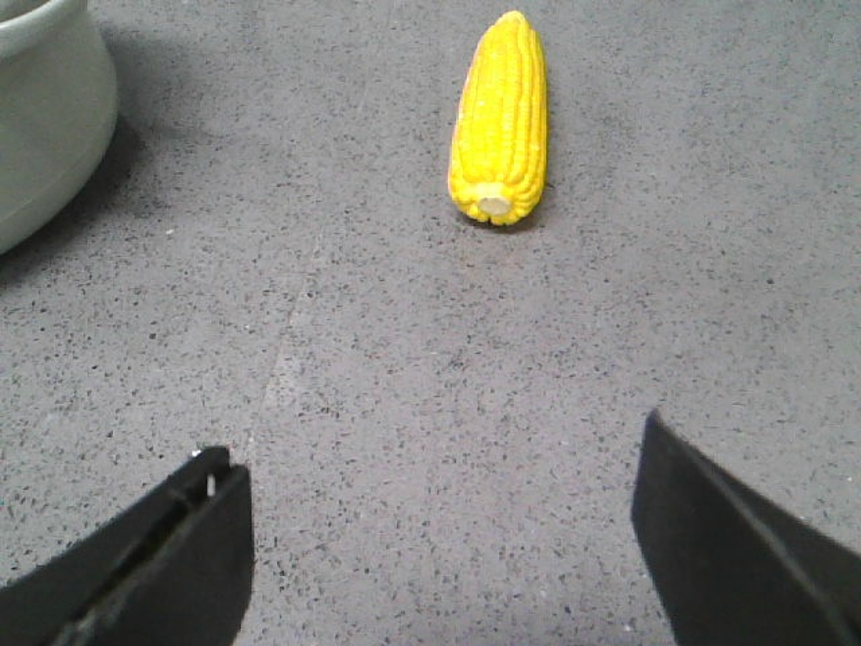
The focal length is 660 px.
gripper has to go left to reach the corn at (498, 164)? (Y/N)

N.

How far should the end effector advance along its axis to be level with the corn at (498, 164), in centimetres? Round it.

24 cm.

Would you say the end effector should go up or down, in its camera view, to point directly at the corn at (498, 164)?

Up.

